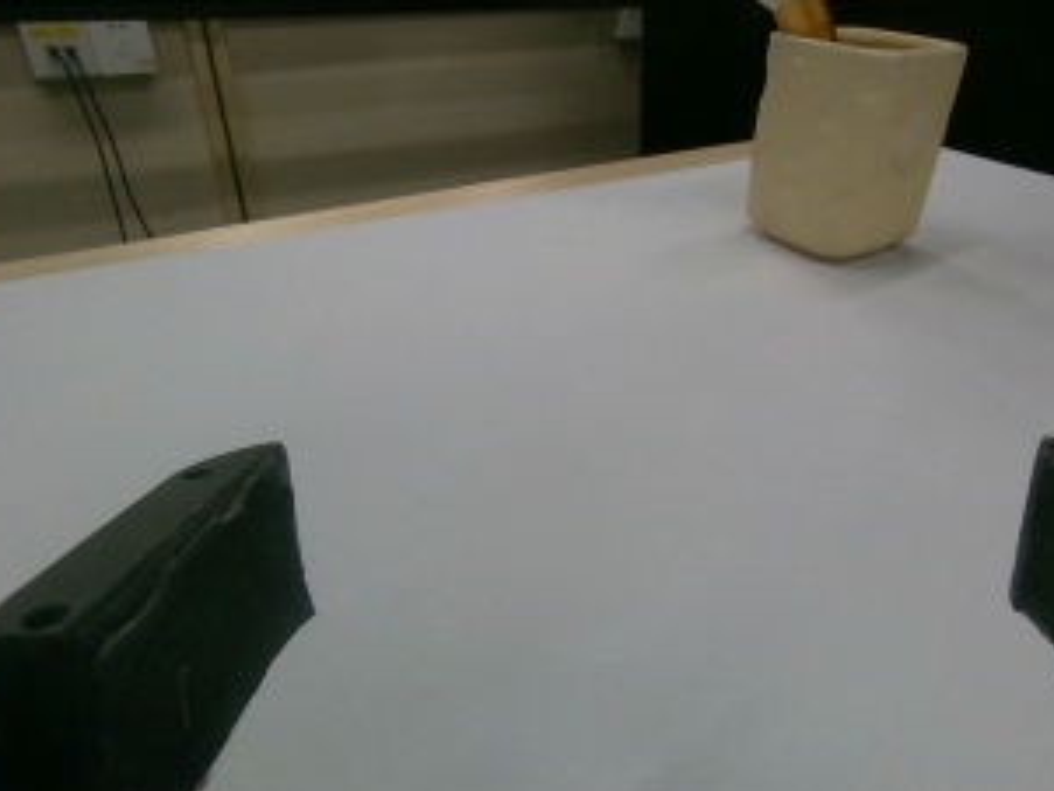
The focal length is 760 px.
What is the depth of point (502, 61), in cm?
158.2
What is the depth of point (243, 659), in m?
0.08
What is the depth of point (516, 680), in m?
0.18
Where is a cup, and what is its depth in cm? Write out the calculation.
Pixel: (863, 89)
Endpoints: (759, 128), (935, 157)
Span in the image = sqrt((935 - 759)^2 + (157 - 128)^2) = 178 px
Actual span: about 9.5 cm
Depth = focal length * actual span / span in the image = 760 * 9.5 / 178 = 40.6 cm
